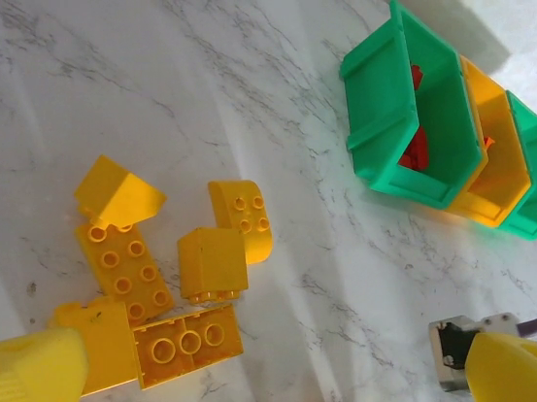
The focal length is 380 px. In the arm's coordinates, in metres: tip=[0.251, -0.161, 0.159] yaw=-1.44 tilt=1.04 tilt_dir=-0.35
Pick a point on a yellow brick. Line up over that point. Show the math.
Yellow brick: at (212, 262)
Spot straight below the gripper: (125, 358)
Gap right in the picture ≈ 0.043 m
Gap up in the picture ≈ 0.056 m
Picture right, in the arm's axes = (cos(yaw), sin(yaw)) = (cos(-1.44), sin(-1.44)) = (0.130, -0.991)
Picture up, in the arm's axes = (-sin(yaw), cos(yaw)) = (0.991, 0.130)
Move = gap right × picture right + gap up × picture up = 0.043 × (0.130, -0.991) + 0.056 × (0.991, 0.130) = (0.061, -0.035) m
New position = tip + move = (0.251, -0.161) + (0.061, -0.035) = (0.312, -0.196) m
Length of the move = √(0.061² + (-0.035)²) = 0.070 m
Lined up already (within 0.02 m)? 0.070 ≥ 0.02, so no
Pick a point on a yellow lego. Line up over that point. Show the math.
Yellow lego: at (238, 203)
Spot straight below the gripper: (125, 358)
Gap right in the picture ≈ 0.065 m
Gap up in the picture ≈ 0.104 m
Picture right, in the arm's axes = (cos(yaw), sin(yaw)) = (cos(-1.44), sin(-1.44)) = (0.130, -0.991)
Picture up, in the arm's axes = (-sin(yaw), cos(yaw)) = (0.991, 0.130)
Move = gap right × picture right + gap up × picture up = 0.065 × (0.130, -0.991) + 0.104 × (0.991, 0.130) = (0.112, -0.051) m
New position = tip + move = (0.251, -0.161) + (0.112, -0.051) = (0.363, -0.212) m
Length of the move = √(0.112² + (-0.051)²) = 0.123 m
Lined up already (within 0.02 m)? 0.123 ≥ 0.02, so no
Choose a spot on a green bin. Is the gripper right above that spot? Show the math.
Green bin: at (385, 109)
Spot straight below the gripper: (125, 358)
Gap right in the picture ≈ 0.202 m
Gap up in the picture ≈ 0.230 m
Picture right, in the arm's axes = (cos(yaw), sin(yaw)) = (cos(-1.44), sin(-1.44)) = (0.130, -0.991)
Picture up, in the arm's axes = (-sin(yaw), cos(yaw)) = (0.991, 0.130)
Move = gap right × picture right + gap up × picture up = 0.202 × (0.130, -0.991) + 0.230 × (0.991, 0.130) = (0.254, -0.170) m
New position = tip + move = (0.251, -0.161) + (0.254, -0.170) = (0.505, -0.331) m
Length of the move = √(0.254² + (-0.170)²) = 0.306 m
Lined up (within 0.02 m)? 0.306 ≥ 0.02, so no
